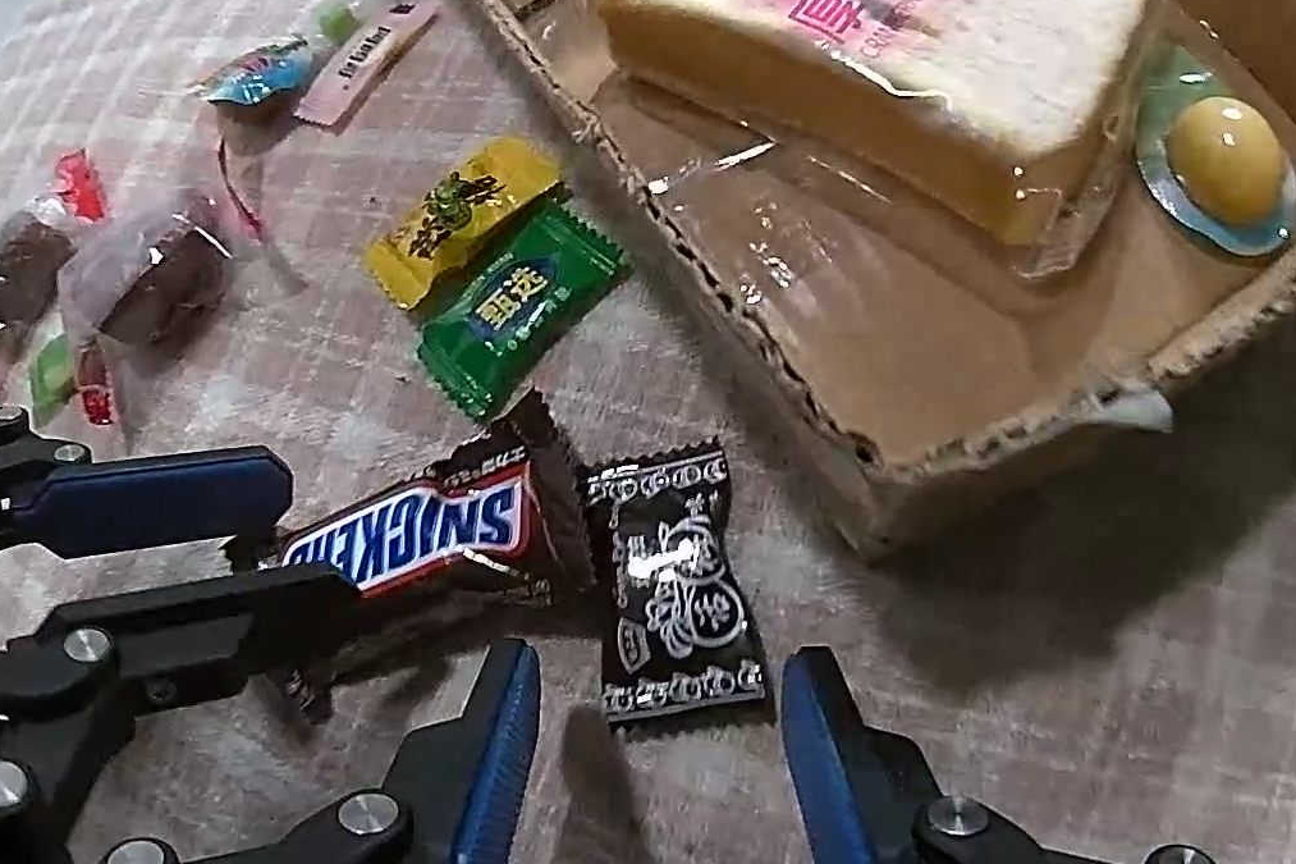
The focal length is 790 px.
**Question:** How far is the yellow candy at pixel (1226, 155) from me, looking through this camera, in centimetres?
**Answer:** 12.0cm

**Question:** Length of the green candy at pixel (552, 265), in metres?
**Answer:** 0.047m

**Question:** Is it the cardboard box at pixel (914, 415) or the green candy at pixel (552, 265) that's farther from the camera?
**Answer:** the green candy

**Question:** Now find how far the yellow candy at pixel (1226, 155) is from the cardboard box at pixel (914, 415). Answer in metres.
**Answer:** 0.089m

